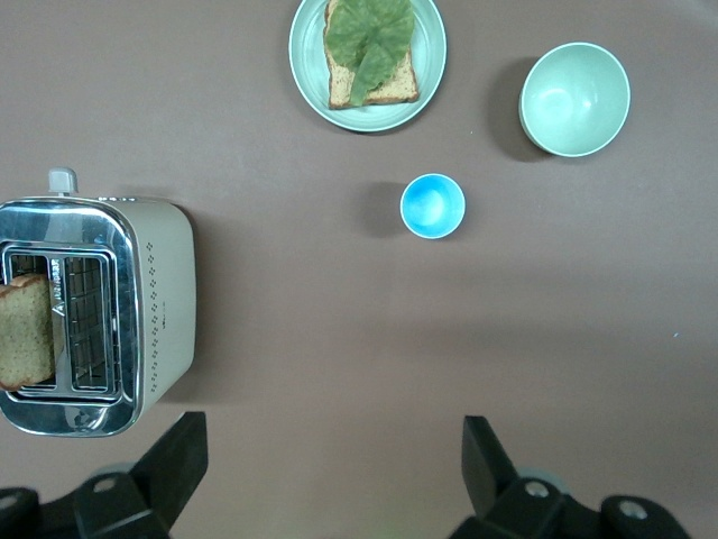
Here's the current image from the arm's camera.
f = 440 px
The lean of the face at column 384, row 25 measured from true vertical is 88°.
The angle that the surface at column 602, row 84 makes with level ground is 53°.
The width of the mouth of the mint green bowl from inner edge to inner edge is 12.6 cm.
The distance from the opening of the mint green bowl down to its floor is 3.9 cm.
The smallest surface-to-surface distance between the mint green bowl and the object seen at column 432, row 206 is 10.8 cm.
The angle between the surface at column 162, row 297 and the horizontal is 90°.
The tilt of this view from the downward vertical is 8°.
